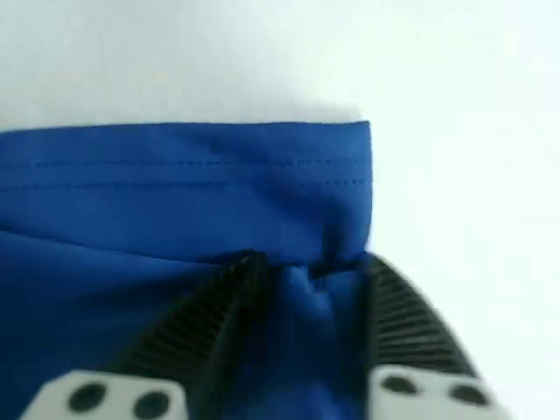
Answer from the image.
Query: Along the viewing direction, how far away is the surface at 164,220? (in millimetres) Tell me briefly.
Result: From the lens, the surface at 164,220 is about 122 mm away.
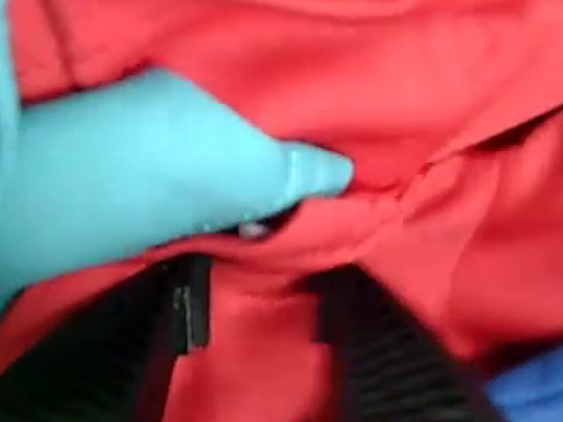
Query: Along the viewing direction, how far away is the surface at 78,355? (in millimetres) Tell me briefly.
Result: From the lens, the surface at 78,355 is about 98 mm away.
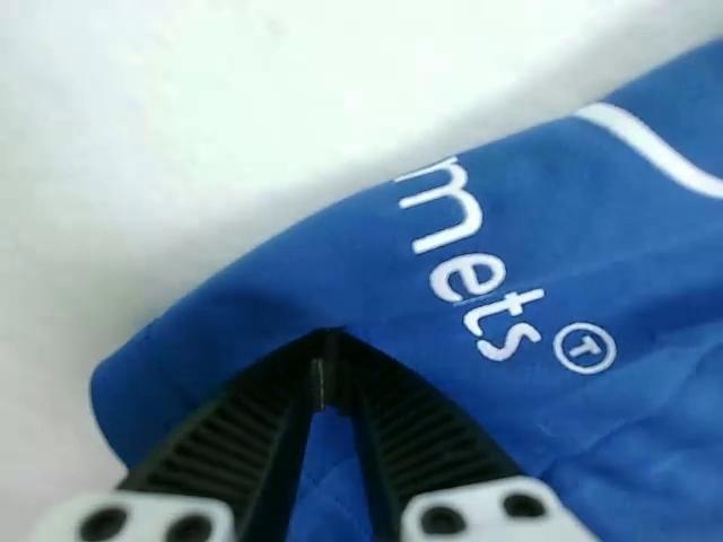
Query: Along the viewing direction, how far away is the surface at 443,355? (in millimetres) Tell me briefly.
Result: From the lens, the surface at 443,355 is about 124 mm away.
